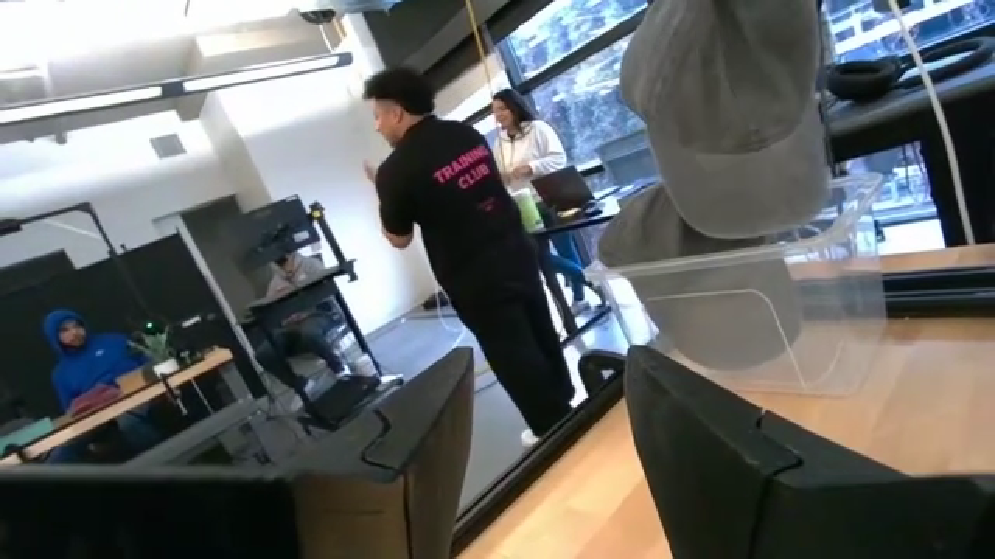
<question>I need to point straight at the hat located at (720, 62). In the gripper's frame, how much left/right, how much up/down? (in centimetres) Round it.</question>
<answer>Right by 16 centimetres, up by 8 centimetres</answer>
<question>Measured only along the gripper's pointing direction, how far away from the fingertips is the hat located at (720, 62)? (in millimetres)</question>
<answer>Approx. 326 millimetres</answer>
